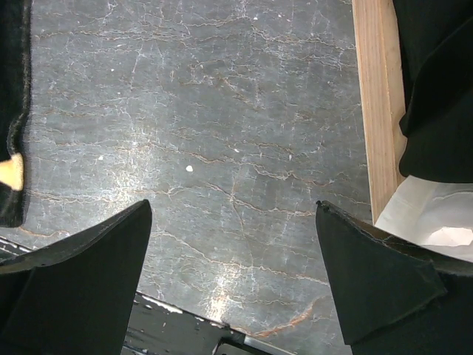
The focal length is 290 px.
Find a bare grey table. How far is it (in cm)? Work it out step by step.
Pixel: (233, 281)
Edges: (26, 134), (367, 183)
Size in the image = sqrt((367 - 26)^2 + (183 - 134)^2) = 345 px
Real size ≈ 38.0 cm
Depth = focal length * real size / size in the image = 290 * 38.0 / 345 = 31.9 cm
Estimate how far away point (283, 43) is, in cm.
31.3
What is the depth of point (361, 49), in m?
0.306
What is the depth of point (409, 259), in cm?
7.7
